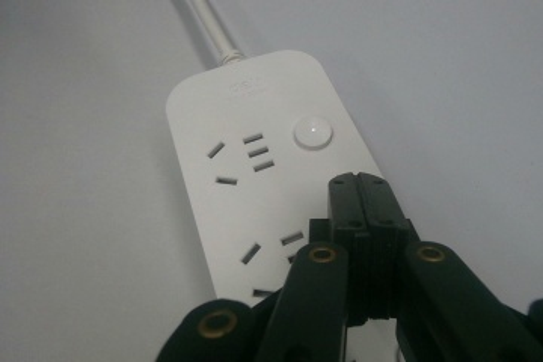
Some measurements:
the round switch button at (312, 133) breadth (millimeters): 15
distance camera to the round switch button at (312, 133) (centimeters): 13
